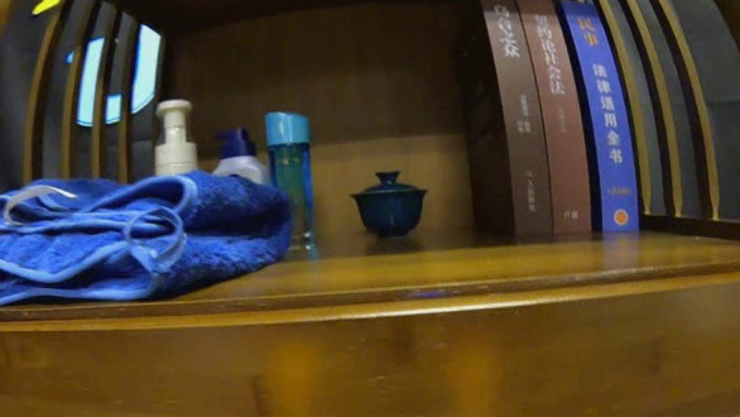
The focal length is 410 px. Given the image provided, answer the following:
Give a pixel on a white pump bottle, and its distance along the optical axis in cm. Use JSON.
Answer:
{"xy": [176, 137], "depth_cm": 38.4}

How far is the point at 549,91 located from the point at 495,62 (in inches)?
2.15

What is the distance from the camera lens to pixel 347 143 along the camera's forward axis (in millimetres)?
504

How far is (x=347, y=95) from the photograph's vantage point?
50.5cm

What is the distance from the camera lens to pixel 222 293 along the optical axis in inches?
6.40

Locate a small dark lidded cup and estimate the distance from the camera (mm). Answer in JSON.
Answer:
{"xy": [390, 204], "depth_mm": 379}

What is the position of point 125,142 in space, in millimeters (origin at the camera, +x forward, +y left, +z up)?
(411, 275, 102)

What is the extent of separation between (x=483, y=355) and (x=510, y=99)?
0.891 feet

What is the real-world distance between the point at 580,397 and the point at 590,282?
54 millimetres

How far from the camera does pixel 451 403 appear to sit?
0.437 ft

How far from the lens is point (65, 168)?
30.5 centimetres

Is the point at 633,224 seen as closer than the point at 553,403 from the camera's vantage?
No

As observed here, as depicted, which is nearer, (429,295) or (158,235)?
(429,295)

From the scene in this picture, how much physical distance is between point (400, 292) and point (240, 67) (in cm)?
48.5

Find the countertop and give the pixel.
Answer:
[529, 263]

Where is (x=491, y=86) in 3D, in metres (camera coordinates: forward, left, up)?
(0.355, -0.108, 0.133)

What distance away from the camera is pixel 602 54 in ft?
1.051

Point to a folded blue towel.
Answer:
[124, 234]

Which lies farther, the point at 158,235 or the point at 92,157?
the point at 92,157

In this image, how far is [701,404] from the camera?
12.9 centimetres

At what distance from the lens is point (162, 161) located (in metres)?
0.375

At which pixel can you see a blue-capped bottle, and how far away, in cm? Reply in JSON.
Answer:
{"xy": [289, 169], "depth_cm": 37.0}
